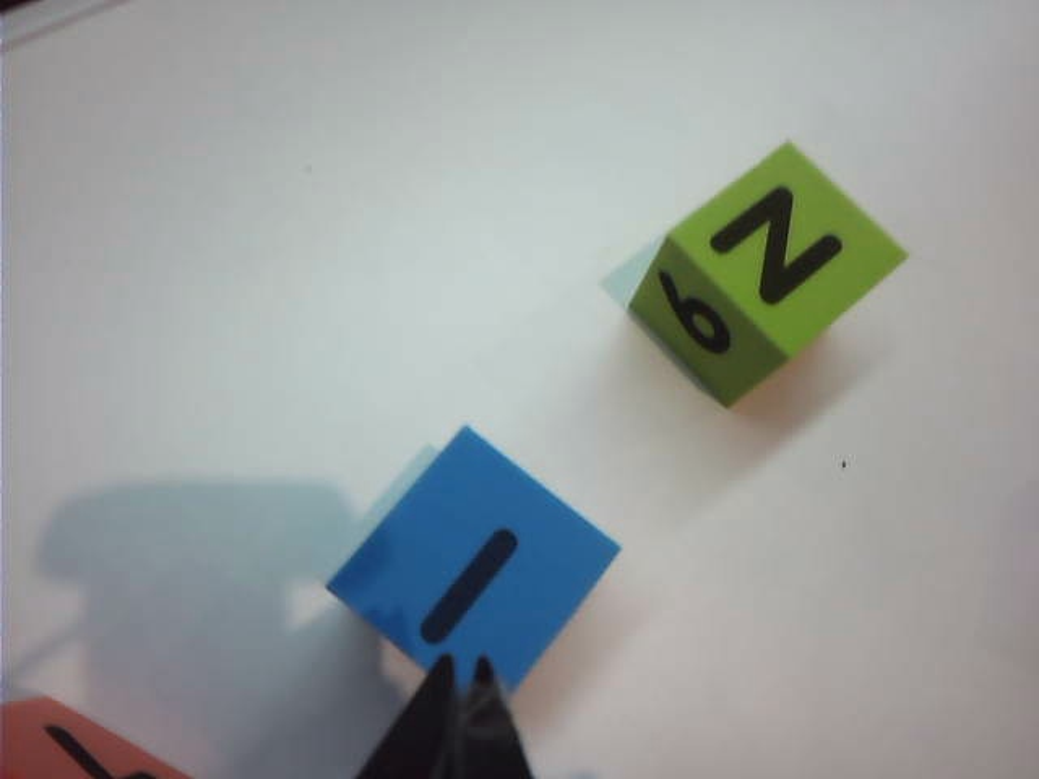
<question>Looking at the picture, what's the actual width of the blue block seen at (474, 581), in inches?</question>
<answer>Somewhere near 1.9 in.</answer>
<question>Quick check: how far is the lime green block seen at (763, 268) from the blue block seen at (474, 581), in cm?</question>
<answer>It comes to 11.5 cm.</answer>
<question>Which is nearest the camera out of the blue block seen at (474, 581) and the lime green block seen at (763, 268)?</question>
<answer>The nearer one is the blue block.</answer>
